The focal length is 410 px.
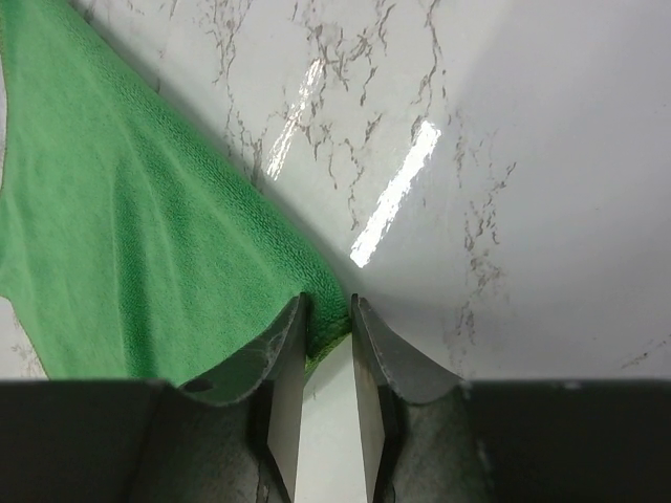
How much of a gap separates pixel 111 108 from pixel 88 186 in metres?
0.061

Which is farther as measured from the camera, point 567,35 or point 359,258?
point 359,258

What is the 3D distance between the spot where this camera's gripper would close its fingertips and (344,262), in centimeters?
1.9

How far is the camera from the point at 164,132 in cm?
18.1

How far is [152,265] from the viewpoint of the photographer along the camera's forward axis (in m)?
0.216

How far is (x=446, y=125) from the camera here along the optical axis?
12.3 cm

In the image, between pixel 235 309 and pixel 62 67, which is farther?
pixel 62 67

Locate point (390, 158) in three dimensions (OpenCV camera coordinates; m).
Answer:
(0.019, -0.031, 0.135)

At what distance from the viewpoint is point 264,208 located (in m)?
0.164

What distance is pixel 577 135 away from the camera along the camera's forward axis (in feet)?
0.341

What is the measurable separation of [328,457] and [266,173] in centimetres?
12.4

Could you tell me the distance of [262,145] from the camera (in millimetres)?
166

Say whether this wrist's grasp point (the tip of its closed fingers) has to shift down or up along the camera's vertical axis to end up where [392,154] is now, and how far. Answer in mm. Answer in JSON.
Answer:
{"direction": "up", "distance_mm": 53}

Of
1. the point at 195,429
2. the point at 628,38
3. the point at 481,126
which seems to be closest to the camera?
the point at 195,429

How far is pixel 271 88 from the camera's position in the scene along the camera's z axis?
0.158 m

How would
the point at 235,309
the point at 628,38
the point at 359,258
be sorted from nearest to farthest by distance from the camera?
the point at 628,38 < the point at 359,258 < the point at 235,309

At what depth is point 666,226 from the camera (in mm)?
97

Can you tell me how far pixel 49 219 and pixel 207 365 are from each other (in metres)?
0.171

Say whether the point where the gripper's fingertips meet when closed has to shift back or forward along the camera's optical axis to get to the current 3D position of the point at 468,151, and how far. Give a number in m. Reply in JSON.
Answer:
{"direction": "back", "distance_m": 0.028}

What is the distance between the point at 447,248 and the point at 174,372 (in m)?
0.167

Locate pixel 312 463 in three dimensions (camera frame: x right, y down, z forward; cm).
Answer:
(-0.9, 9.5, 18.4)

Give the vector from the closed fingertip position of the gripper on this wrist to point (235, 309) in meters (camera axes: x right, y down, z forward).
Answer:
(-0.042, 0.005, 0.035)

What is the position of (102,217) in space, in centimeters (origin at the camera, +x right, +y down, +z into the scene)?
(-13.5, -2.1, 23.8)

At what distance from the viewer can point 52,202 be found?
272 millimetres

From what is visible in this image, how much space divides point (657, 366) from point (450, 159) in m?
0.077

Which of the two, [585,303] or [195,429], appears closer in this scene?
[195,429]

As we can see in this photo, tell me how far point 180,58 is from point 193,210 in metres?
0.069
